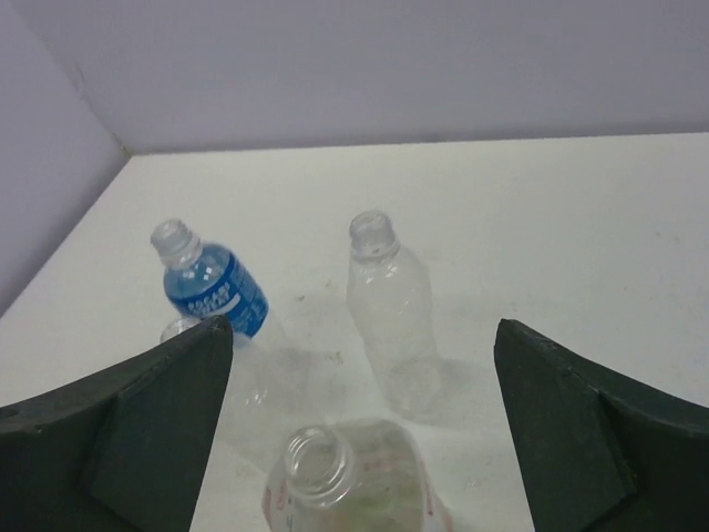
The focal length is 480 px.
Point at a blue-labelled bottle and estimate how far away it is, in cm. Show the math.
Location: (211, 287)
Endpoints: (158, 254), (266, 318)
Size in pixels = √((266 − 158)² + (318 − 254)²) = 126 px
Actual size ≈ 10.3 cm
Depth = focal length × actual size / size in pixels = 480 × 10.3 / 126 = 39.2 cm
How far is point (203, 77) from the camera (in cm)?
69.3
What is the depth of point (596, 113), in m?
0.593
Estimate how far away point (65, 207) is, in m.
0.756
